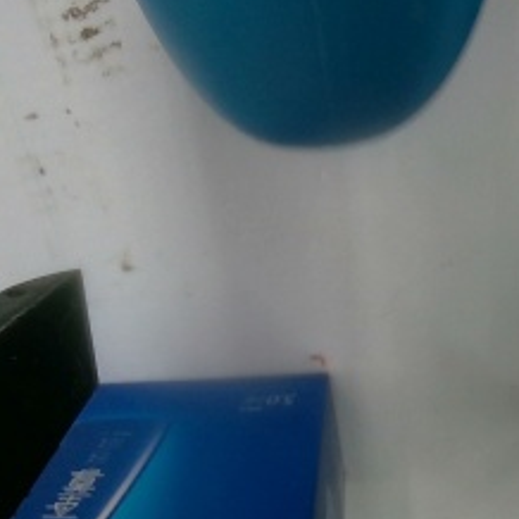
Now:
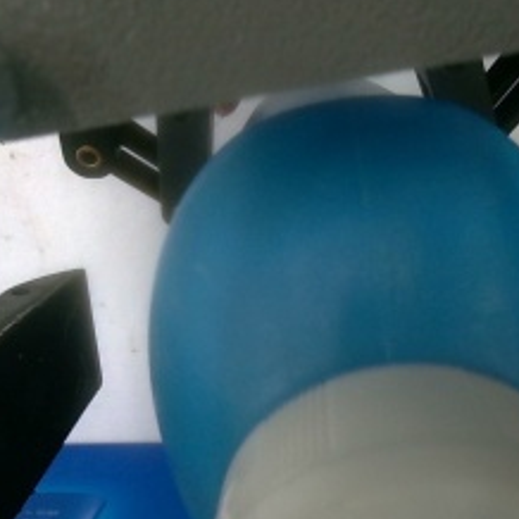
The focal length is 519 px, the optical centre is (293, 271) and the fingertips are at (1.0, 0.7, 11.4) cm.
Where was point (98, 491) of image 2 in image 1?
[164, 417]
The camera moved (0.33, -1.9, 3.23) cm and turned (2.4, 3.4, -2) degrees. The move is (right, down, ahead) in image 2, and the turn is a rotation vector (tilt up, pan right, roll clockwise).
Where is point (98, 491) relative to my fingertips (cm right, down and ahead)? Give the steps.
Match in image 1: (164, 417)
Lens distortion: small
Corrected for the turn = (164, 417) rotated by (-2.4, -3.4, 2) degrees = (123, 438)
Parallax in y = 438 − 491 = -53 px
Pixels from centre = 438 − 271 = 167 px
Depth = (focal length × move down − pixels from centre × move ahead) ÷ parallax = (519 × (-1.9) − 167 × 3.23) ÷ (-53) = (-986.1 − 539.41) ÷ (-53) = -1525.51 ÷ (-53) = 28.8 cm
Right of the camera ≈ -10.9 cm
Down from the camera ≈ 12.3 cm
Offset = (right, down, depth) − fingertips = (-10.9, 12.3, 28.8) − (1.0, 0.7, 11.4) = (-11.9, 11.6, 17.4) cm
If I closed now, would that point be between the fingertips? no
